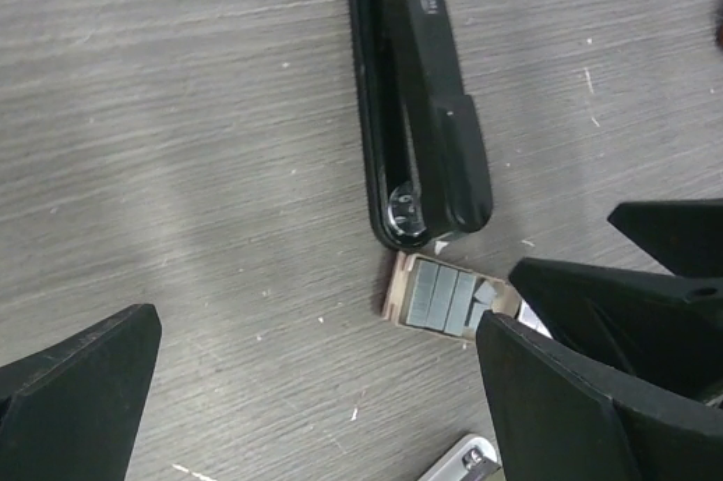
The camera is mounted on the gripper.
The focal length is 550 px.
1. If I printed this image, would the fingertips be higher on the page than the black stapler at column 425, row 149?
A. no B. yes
A. no
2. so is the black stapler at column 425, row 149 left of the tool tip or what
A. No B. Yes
A. No
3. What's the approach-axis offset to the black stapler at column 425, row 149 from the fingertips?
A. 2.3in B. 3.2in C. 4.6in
C. 4.6in
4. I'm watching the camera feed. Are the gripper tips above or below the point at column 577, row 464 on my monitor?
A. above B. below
A. above
